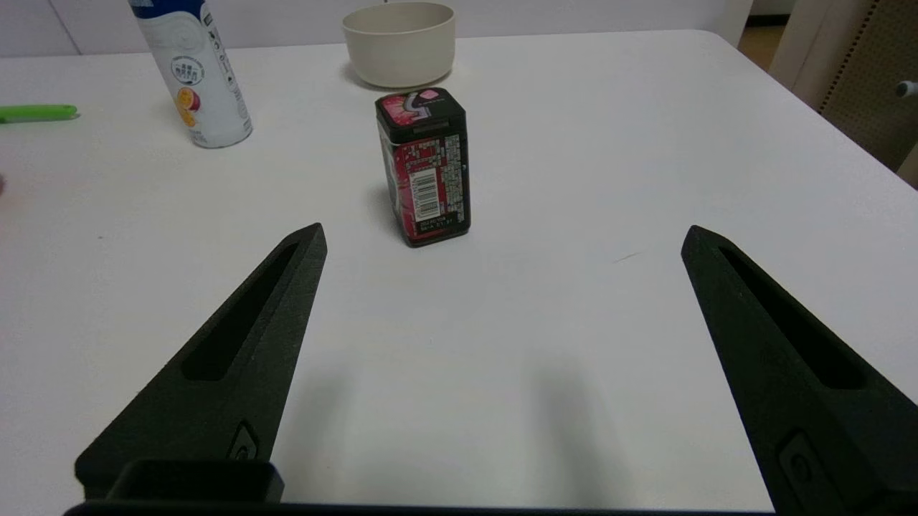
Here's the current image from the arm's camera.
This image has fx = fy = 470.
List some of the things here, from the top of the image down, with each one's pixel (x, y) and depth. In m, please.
white beverage can: [182, 36], 0.333 m
white bowl: [409, 44], 0.430 m
green pen: [32, 112], 0.438 m

